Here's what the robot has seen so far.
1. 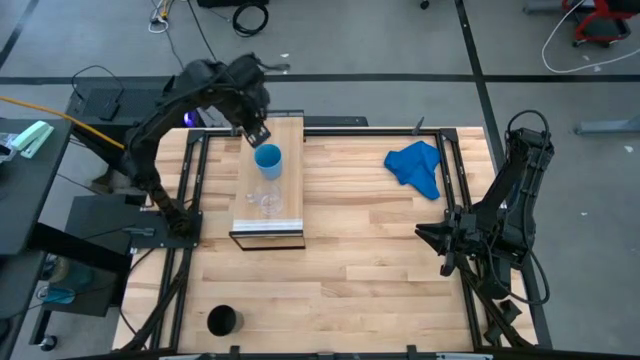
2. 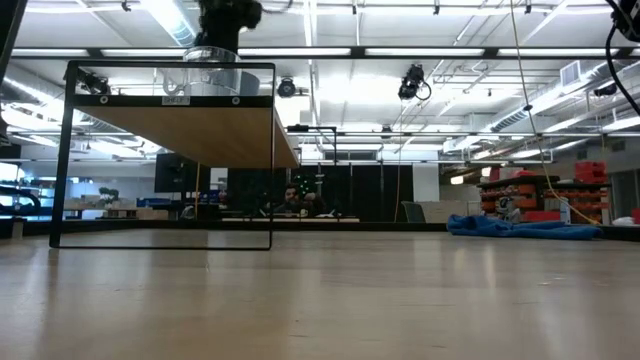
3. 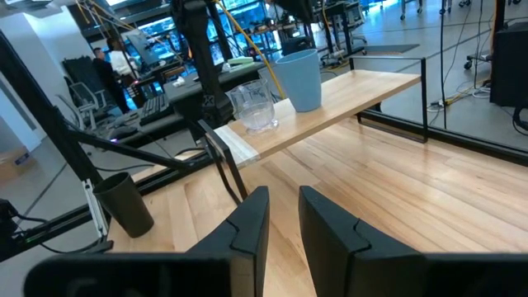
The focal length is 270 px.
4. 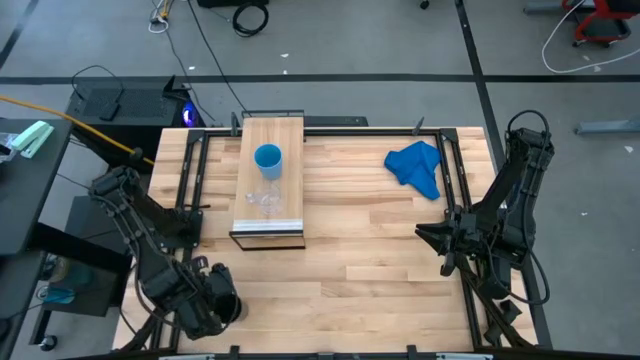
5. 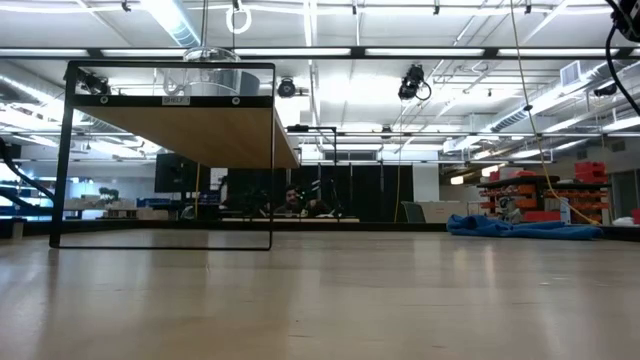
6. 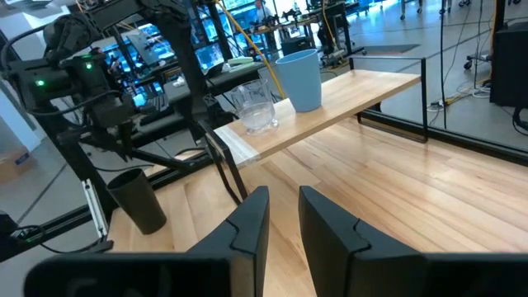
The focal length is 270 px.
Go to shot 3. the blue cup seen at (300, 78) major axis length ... 0.117 m
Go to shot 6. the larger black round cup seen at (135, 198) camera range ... 0.552 m
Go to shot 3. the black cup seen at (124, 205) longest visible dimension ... 0.143 m
